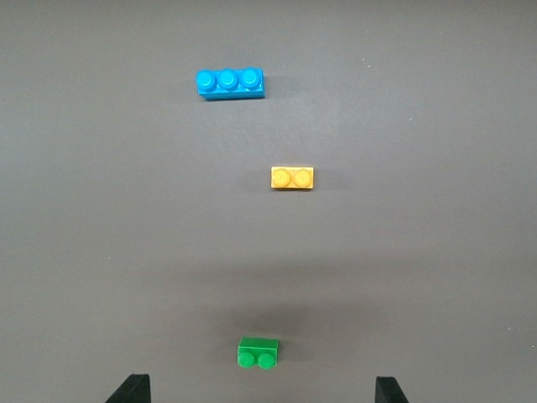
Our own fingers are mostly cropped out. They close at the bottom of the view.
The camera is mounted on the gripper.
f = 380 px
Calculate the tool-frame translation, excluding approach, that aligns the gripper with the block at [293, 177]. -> Right 1.6 cm, then up 11.9 cm
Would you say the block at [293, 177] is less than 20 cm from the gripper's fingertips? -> No
